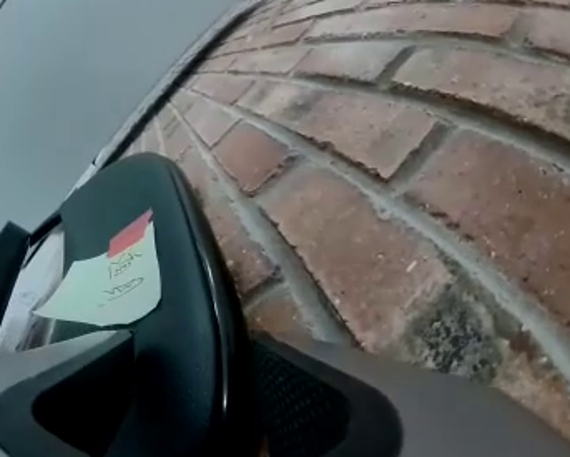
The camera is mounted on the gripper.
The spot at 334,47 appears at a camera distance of 22.3 cm.
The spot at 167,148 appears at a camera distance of 36.7 cm.
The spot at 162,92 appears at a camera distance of 61.8 cm.
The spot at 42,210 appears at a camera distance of 56.4 cm.
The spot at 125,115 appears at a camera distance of 56.3 cm.
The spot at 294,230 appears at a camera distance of 14.1 cm.
